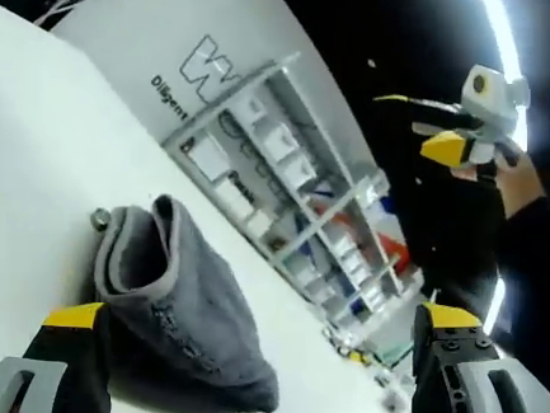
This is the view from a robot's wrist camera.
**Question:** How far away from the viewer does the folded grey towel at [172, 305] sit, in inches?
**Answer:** 4.9 inches

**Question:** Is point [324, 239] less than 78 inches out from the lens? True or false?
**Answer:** false

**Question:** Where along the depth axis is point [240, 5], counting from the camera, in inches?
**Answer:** 85.3 inches

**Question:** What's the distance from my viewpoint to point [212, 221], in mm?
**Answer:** 830 millimetres

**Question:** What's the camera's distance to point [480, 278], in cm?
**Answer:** 333.7 centimetres

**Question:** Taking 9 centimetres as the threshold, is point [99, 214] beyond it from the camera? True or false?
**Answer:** true

